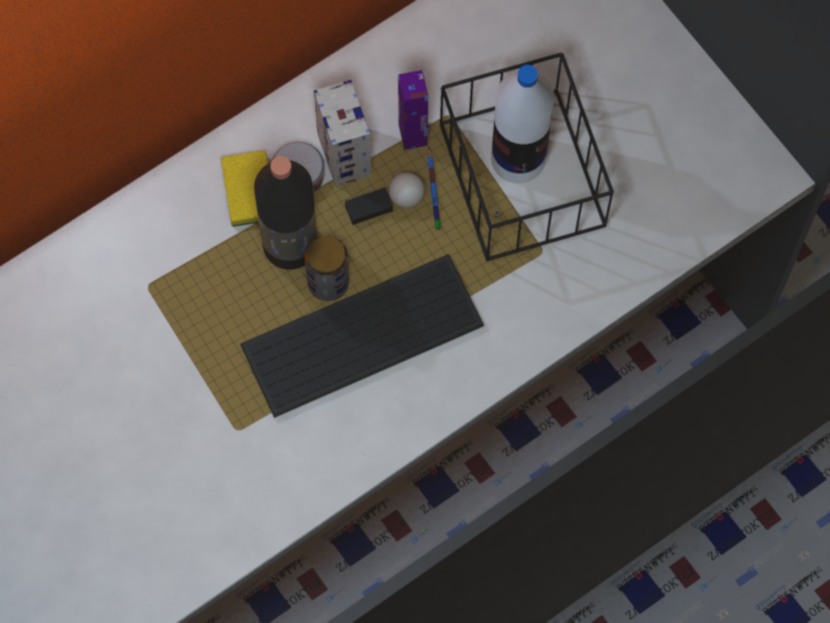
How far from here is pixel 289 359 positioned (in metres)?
3.689

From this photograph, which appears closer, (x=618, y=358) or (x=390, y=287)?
(x=390, y=287)

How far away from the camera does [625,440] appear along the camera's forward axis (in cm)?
338.8

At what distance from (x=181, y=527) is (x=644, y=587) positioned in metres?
1.072

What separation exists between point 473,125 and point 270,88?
0.621m

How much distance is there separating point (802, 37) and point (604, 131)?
16.69 inches

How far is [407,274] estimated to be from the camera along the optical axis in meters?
3.741

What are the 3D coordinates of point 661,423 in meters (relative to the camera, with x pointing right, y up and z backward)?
(0.358, -0.163, -3.453)

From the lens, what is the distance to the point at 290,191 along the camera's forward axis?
138.33 inches

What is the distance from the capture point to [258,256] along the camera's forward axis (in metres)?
3.765

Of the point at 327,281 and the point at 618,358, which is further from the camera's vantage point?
the point at 618,358

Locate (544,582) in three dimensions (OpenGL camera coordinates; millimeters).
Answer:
(214, -447, -3941)

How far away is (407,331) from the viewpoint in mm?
3706

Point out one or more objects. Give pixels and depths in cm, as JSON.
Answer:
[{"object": "keyboard", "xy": [361, 335], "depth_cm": 370.3}, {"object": "block", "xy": [369, 206], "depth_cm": 377.3}]

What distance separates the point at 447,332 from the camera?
3705 mm

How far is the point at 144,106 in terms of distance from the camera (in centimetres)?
407.4

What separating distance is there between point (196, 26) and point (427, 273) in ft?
1.963
